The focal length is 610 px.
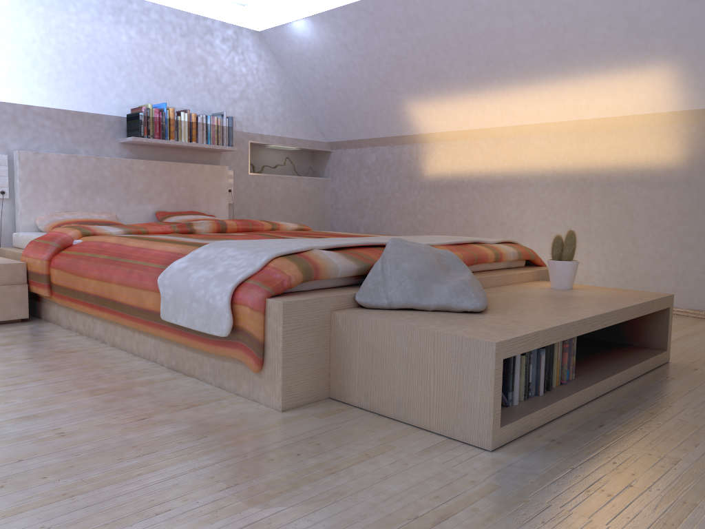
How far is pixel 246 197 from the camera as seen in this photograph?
5463 mm

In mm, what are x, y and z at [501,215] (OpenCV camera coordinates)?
(1187, -392, 4862)

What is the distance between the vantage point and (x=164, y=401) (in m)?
2.05

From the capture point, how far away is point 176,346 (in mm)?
2410

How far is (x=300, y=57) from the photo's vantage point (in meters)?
5.40

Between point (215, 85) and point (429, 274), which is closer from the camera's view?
point (429, 274)

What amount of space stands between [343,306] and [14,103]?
3190 millimetres

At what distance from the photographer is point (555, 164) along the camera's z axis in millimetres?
4526

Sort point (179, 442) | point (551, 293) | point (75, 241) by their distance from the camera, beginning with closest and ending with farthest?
point (179, 442) → point (551, 293) → point (75, 241)

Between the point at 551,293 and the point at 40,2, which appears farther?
the point at 40,2

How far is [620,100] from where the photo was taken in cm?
403

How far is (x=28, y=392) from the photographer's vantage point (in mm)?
2109

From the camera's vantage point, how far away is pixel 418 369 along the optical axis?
183cm

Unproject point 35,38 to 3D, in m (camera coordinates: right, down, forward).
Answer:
(-2.14, -1.53, 4.13)

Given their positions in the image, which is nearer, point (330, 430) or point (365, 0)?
point (330, 430)

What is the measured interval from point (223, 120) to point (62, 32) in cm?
130

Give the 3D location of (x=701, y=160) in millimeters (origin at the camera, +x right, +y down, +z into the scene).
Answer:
(2200, -658, 3852)

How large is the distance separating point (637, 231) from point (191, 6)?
12.5 feet

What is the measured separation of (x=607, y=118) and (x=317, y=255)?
288cm

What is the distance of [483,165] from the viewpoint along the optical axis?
4.95 metres

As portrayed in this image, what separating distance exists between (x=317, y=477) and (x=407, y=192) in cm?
424

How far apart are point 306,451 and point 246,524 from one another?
0.40 m

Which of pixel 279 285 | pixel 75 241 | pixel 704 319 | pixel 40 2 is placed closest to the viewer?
pixel 279 285
